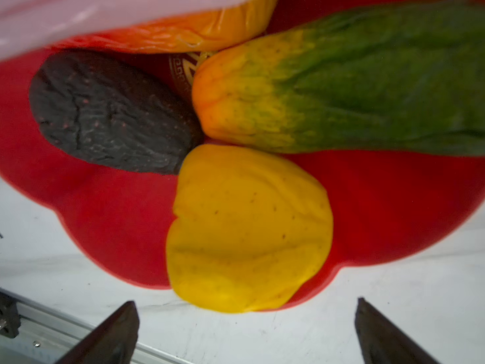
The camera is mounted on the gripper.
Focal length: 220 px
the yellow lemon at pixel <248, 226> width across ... 6.0 cm.
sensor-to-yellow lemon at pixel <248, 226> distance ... 7.7 cm.
